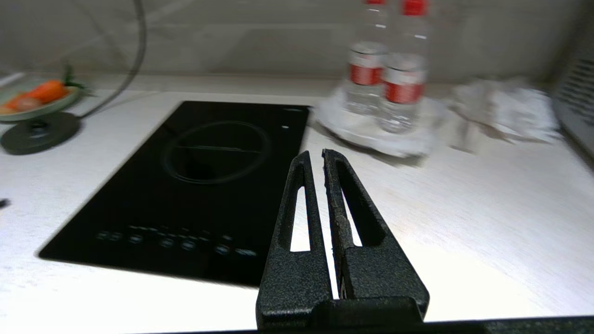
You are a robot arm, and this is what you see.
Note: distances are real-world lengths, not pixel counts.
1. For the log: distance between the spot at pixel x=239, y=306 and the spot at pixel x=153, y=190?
~23.6cm.
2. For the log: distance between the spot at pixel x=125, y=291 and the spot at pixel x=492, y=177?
~52.0cm.
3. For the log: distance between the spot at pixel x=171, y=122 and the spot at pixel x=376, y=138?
~40.5cm.
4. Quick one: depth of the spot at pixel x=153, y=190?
~45.6cm.
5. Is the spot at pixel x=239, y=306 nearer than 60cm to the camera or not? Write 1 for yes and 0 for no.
1
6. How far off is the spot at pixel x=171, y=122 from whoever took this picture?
~61.1cm.
